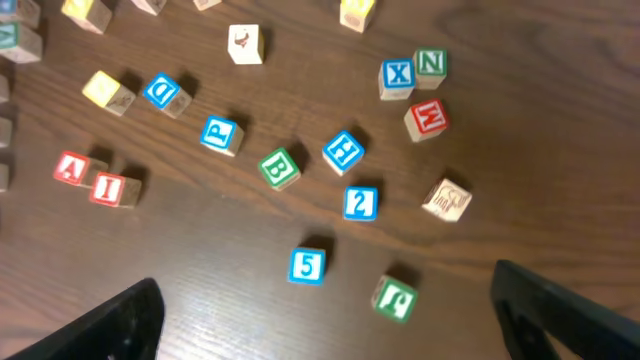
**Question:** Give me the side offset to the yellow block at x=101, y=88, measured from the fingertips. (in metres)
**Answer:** 0.226 metres left

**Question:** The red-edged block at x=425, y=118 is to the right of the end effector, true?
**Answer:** yes

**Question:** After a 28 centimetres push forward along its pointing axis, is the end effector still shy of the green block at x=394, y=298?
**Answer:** no

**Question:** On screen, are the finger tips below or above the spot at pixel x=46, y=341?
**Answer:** above

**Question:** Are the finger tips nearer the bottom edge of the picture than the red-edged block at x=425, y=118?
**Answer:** yes

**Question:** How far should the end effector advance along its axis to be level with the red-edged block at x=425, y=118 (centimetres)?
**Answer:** 23.9 centimetres

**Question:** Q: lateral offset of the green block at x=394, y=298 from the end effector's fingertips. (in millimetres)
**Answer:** 69 millimetres right

